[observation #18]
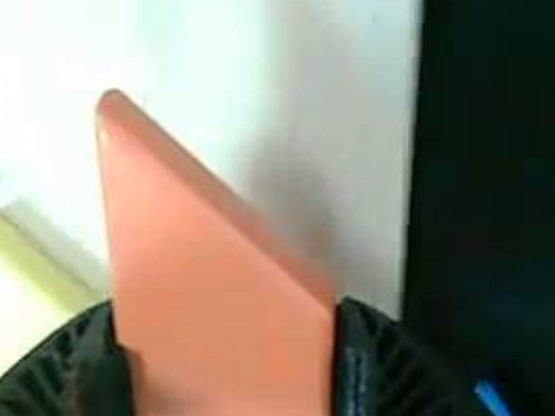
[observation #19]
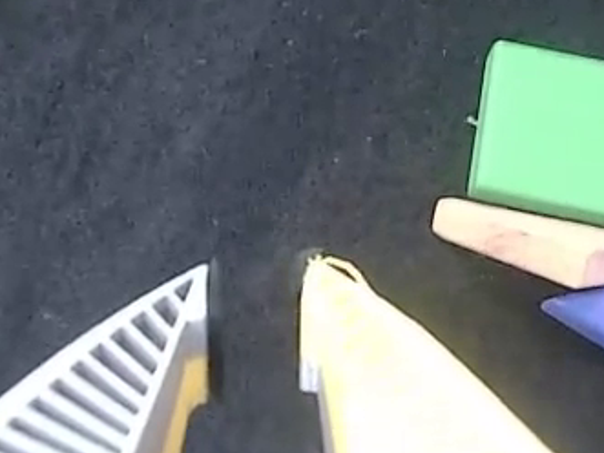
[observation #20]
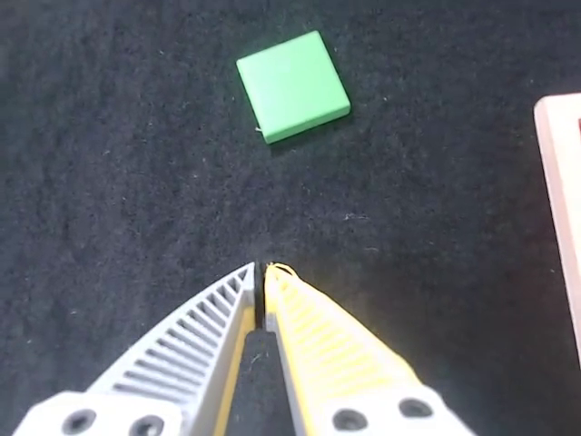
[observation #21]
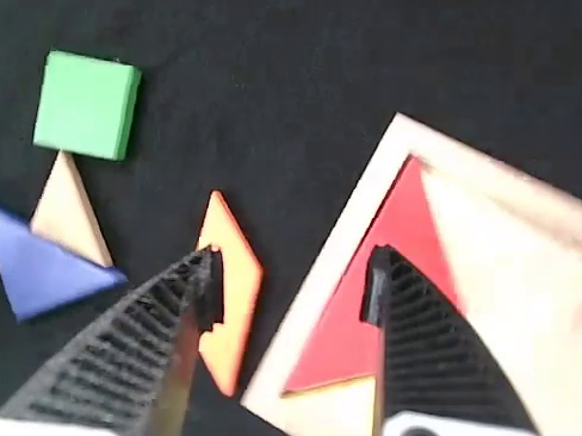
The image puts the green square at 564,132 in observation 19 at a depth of 17.1 centimetres.
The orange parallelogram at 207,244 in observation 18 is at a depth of 11.4 centimetres.
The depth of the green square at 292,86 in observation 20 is 15.7 centimetres.
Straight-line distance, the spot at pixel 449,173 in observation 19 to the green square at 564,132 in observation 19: 2.4 centimetres.
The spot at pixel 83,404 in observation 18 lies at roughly 11.0 centimetres from the camera.
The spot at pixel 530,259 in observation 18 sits 14.0 centimetres from the camera.
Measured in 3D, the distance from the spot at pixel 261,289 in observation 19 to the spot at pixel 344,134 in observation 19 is 3.7 centimetres.
